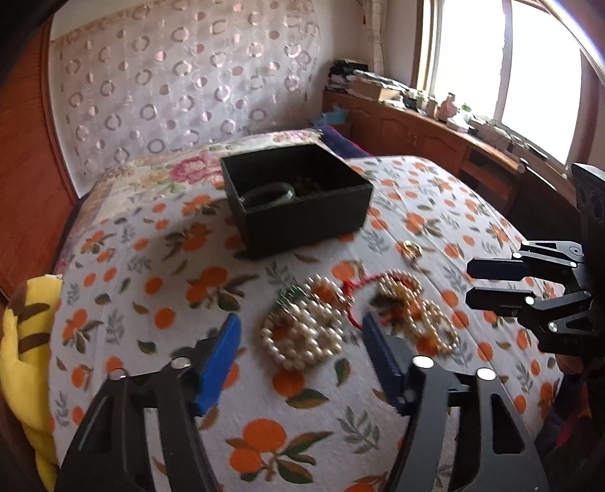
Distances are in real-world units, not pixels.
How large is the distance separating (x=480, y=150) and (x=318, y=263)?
130.9 cm

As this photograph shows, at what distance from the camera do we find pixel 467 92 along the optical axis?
1107 mm

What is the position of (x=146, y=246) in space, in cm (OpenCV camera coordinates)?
(-17.7, -1.3, 22.1)

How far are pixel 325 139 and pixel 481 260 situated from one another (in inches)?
50.70

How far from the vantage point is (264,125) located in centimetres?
185.8

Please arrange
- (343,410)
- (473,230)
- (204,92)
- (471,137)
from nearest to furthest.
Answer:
(343,410) → (473,230) → (471,137) → (204,92)

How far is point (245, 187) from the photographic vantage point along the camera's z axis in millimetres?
276

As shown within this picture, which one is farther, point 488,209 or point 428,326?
point 488,209

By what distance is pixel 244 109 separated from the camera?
5.538 feet

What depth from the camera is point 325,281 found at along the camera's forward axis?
0.637ft

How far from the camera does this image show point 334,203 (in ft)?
0.665

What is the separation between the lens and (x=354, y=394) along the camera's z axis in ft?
0.443

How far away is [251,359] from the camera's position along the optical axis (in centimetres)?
15.0

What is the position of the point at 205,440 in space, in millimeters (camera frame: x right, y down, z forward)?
(-63, 118, 105)

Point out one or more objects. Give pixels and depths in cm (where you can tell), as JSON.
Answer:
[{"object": "golden-beige bead necklace", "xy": [423, 310]}, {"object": "yellow plush toy", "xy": [22, 340]}, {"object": "floral cover", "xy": [181, 170], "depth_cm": 94.0}, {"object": "small gold ring", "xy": [411, 248]}, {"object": "green jade bangle", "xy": [266, 194]}, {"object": "white pearl strand", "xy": [302, 333]}]

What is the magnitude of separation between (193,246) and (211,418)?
167 mm

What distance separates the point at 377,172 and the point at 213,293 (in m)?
0.315

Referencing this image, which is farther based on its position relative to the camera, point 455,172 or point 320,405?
point 455,172
